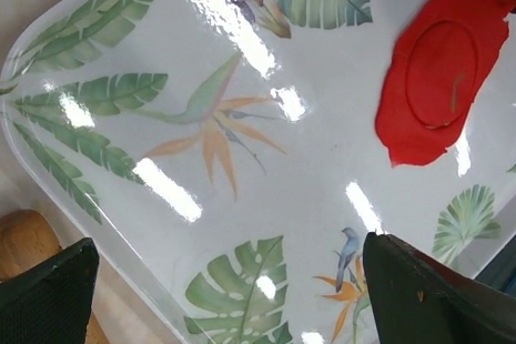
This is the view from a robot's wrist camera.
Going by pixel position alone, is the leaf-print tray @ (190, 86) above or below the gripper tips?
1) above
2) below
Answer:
1
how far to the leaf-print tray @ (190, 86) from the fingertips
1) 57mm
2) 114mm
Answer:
2
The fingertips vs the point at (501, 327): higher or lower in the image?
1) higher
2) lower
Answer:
1
